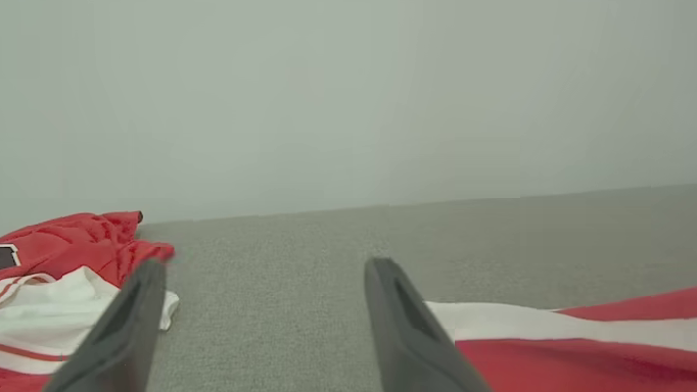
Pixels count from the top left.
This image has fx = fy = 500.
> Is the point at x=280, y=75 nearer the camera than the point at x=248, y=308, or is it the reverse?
The point at x=248, y=308.
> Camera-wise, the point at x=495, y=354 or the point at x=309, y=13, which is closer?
The point at x=495, y=354.
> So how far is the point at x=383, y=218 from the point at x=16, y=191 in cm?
50.1 cm.
